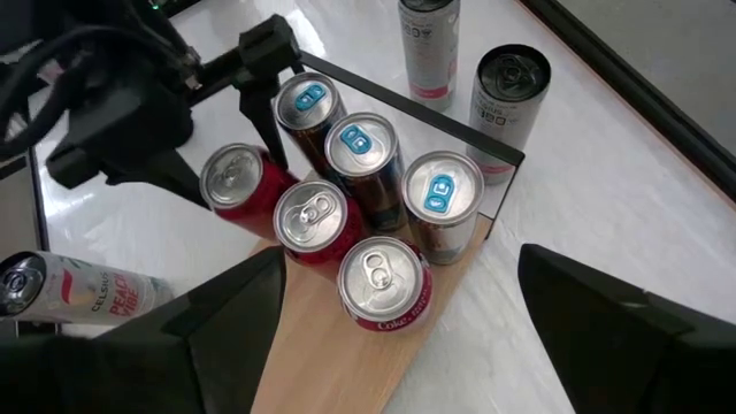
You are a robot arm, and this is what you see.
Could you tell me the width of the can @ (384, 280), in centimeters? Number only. 6.0
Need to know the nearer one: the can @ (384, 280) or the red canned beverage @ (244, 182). can
